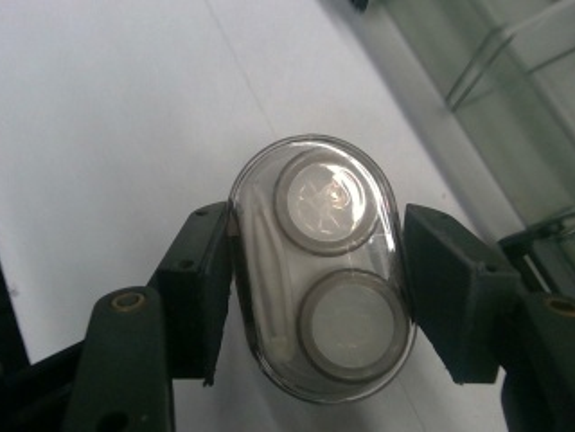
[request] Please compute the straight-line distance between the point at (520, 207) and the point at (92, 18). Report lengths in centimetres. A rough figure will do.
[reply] 17
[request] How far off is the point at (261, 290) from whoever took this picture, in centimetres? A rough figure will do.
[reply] 8
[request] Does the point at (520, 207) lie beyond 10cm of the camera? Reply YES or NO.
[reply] YES
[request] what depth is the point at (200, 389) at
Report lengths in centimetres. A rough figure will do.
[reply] 13
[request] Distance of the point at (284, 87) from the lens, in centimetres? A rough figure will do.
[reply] 14
